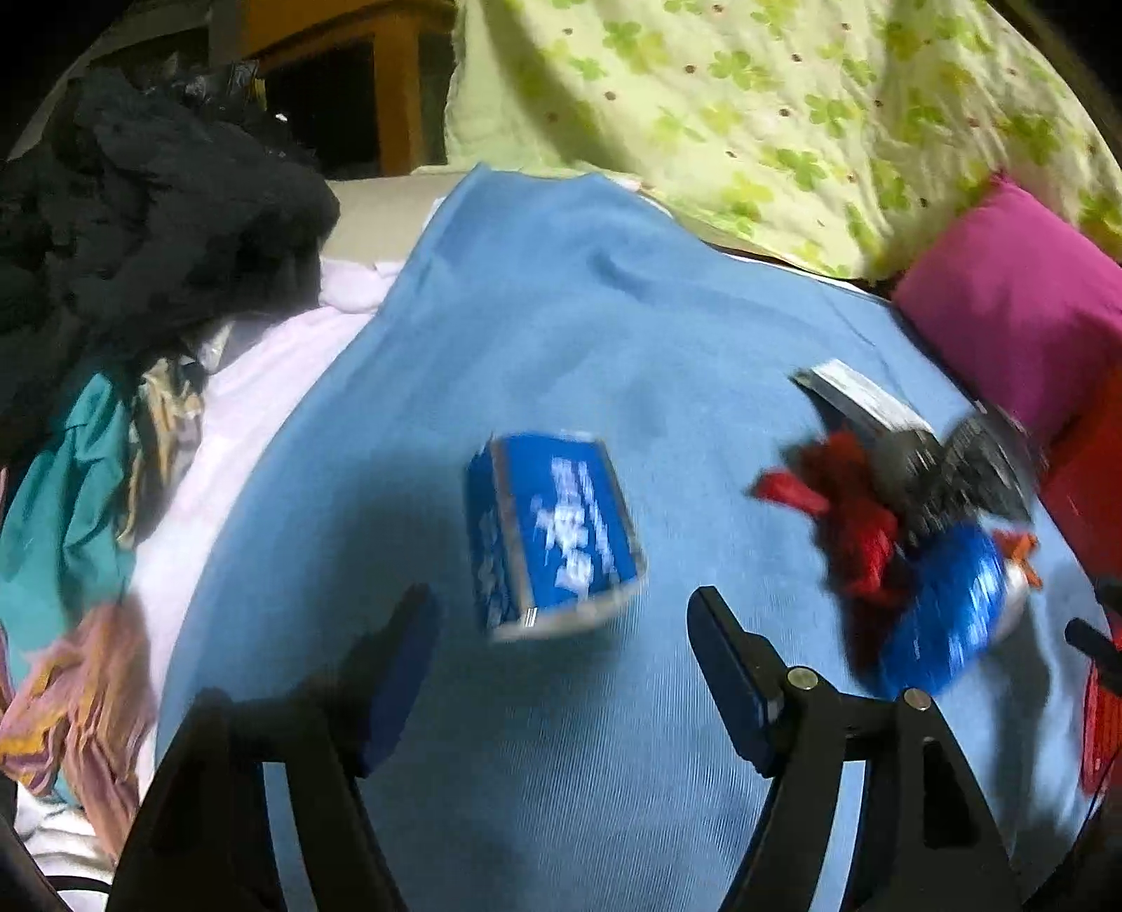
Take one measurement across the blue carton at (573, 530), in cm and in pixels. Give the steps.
Real size ≈ 7.7 cm
Endpoints: (470, 542), (632, 524)
Size in pixels = √((632 - 470)² + (542 - 524)²) = 163 px
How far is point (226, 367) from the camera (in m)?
0.34
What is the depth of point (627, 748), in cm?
15.7
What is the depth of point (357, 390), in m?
0.30
